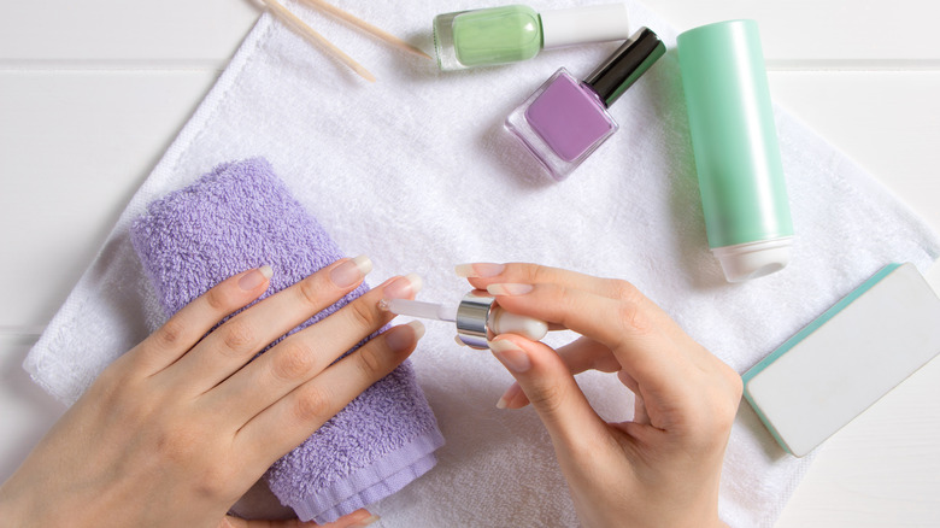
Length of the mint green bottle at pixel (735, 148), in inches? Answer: 4.3
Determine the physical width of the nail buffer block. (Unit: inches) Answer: 1.7
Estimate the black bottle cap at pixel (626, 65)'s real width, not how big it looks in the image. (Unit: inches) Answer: 0.6
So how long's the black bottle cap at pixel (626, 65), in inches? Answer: 1.4
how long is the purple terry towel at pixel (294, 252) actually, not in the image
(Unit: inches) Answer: 5.8
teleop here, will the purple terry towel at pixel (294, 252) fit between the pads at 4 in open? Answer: yep
